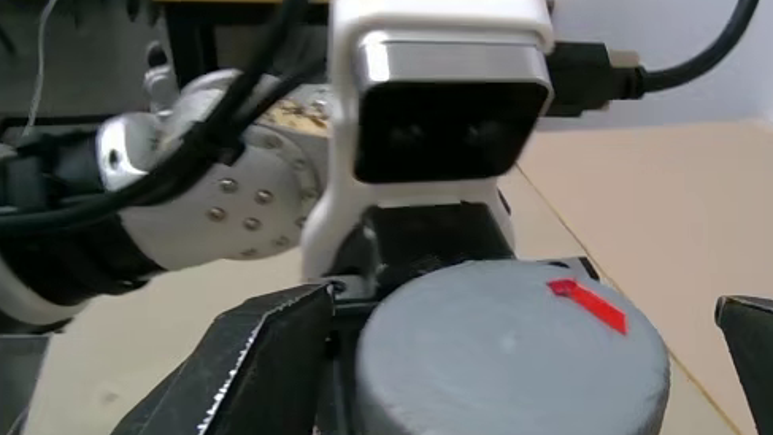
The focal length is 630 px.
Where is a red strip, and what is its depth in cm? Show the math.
Location: (565, 288)
Edges: (552, 279), (626, 323)
Apparent span = sqrt((626 - 552)**2 + (323 - 279)**2) = 86 px
Physical span ~ 1.5 cm
Distance = focal length * physical span / apparent span = 630 * 1.5 / 86 = 11.0 cm
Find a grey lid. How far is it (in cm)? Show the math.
Location: (505, 396)
Edges: (357, 381), (667, 381)
Apparent span = 667 - 357 = 310 px
Physical span ~ 4.5 cm
Distance = focal length * physical span / apparent span = 630 * 4.5 / 310 = 9.1 cm
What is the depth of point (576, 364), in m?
0.091
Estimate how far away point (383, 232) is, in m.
0.153
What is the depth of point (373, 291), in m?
0.145
